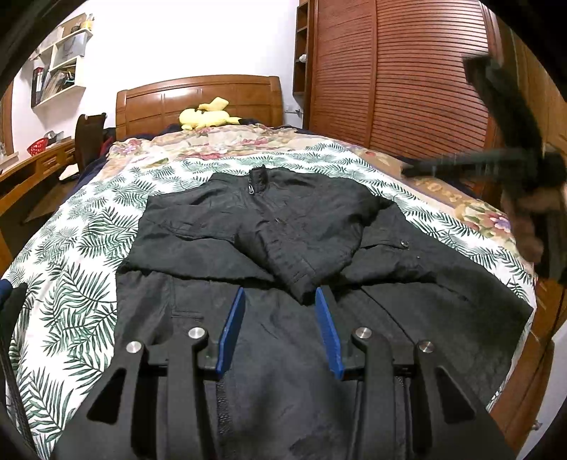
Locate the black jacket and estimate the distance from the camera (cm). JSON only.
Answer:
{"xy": [291, 248], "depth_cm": 24.3}

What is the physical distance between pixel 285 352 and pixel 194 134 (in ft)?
4.796

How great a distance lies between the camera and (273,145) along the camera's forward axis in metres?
1.081

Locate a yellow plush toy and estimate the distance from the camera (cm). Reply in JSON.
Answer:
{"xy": [207, 115], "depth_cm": 136.9}

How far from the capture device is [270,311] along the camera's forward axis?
217mm

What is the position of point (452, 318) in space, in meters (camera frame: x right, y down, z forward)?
(0.198, 0.096, 0.182)

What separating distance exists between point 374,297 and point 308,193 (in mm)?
317

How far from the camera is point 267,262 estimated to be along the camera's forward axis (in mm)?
243

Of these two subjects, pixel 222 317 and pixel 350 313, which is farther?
pixel 350 313

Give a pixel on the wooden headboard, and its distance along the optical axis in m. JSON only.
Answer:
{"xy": [198, 99], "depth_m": 1.402}

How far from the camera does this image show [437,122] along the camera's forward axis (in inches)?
25.97

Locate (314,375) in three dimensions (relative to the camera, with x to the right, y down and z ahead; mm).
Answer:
(26, 114, 150)

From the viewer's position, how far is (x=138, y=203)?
0.455 meters

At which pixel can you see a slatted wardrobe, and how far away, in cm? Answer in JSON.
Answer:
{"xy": [400, 78], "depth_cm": 72.6}

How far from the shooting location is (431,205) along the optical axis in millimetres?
492

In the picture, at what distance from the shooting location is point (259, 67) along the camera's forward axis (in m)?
1.529

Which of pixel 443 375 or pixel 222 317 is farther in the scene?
pixel 222 317

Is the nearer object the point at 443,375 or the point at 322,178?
the point at 443,375

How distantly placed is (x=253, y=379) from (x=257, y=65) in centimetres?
214.7

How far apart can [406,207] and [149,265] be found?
1.810 ft

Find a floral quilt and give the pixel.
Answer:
(227, 142)

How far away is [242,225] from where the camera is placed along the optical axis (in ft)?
0.934
